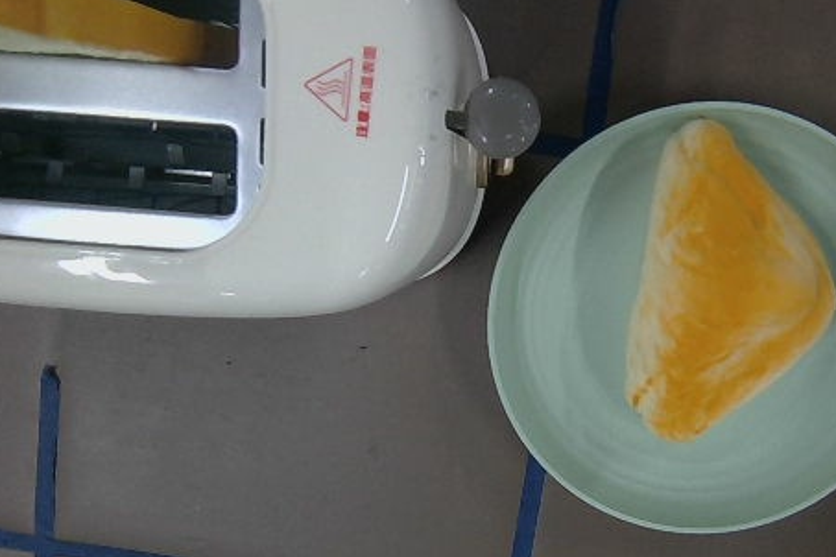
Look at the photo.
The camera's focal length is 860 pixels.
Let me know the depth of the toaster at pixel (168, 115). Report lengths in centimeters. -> 25.1
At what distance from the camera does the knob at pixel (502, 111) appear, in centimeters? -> 26.0
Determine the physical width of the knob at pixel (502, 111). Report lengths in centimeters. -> 2.4
